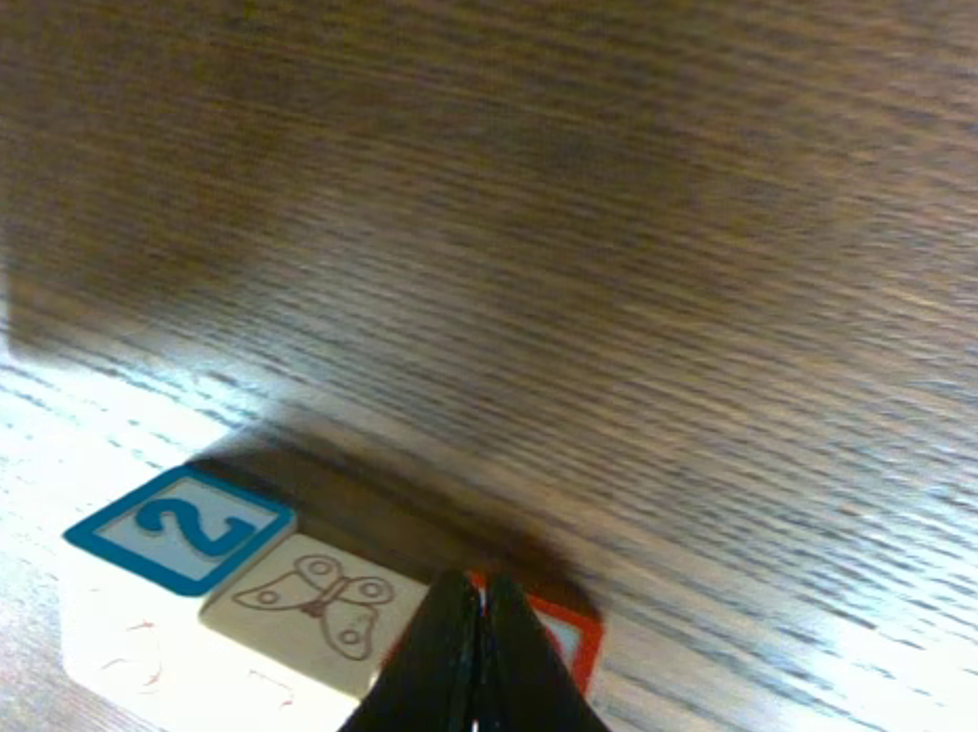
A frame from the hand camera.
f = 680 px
Input: Would you say the cube at pixel (307, 619) is left or right of the gripper?
Output: Left!
Input: how far till the fingertips are even with the cube at pixel (307, 619)
Output: 1.0 centimeters or so.
Input: Operator here: in the gripper camera, should I jog up or down to aim at the cube at pixel (307, 619)?
Output: Down, in the camera frame.
